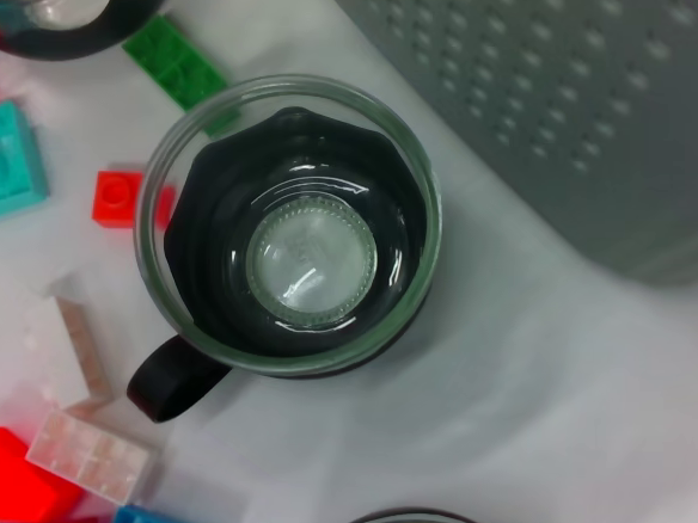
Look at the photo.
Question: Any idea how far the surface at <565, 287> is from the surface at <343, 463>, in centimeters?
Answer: Roughly 8.2 cm in a straight line.

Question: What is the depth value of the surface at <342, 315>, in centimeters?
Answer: The camera is 21.2 cm from the surface at <342, 315>.

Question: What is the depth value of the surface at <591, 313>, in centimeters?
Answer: I'd say 20.9 cm.

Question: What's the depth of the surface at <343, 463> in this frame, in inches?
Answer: Depth: 8.1 in.

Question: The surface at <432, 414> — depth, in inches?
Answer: Roughly 8.1 in.

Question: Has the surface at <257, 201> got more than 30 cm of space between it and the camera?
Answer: no

